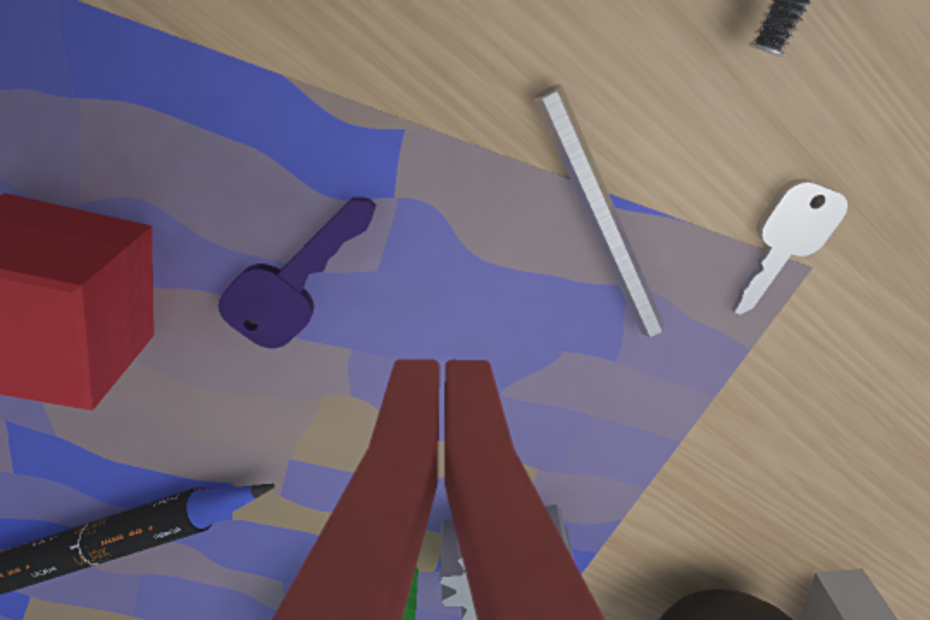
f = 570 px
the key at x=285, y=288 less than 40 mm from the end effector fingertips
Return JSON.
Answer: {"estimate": false}
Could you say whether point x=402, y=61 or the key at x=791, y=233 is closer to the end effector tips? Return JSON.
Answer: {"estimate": "point x=402, y=61"}
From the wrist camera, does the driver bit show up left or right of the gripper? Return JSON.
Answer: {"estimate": "right"}
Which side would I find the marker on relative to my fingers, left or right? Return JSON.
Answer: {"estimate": "left"}
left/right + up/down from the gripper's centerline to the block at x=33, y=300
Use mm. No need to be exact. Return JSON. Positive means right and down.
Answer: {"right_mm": -86, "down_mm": -11}
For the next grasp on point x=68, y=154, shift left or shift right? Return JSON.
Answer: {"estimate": "left"}
